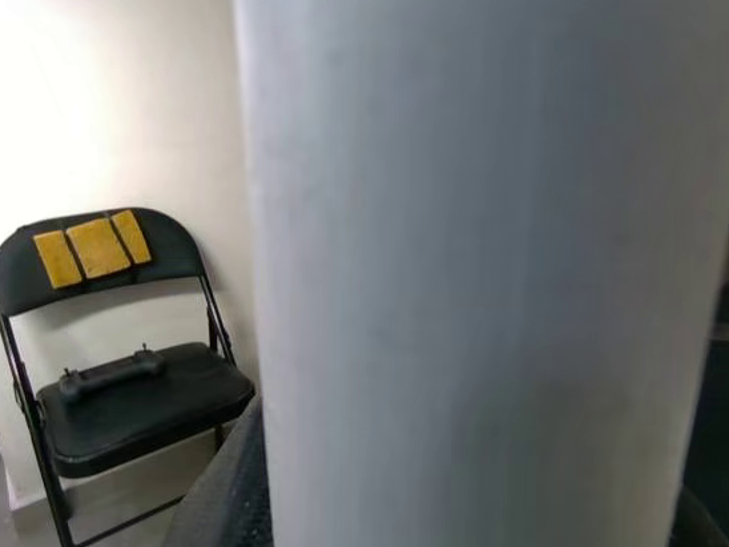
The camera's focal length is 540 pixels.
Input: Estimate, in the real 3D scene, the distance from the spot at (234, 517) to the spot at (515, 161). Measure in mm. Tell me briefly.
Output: Approximately 52mm.
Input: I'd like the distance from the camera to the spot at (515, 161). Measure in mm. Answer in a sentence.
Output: It's about 47mm away.
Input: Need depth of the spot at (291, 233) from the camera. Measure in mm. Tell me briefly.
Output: Depth: 55mm.
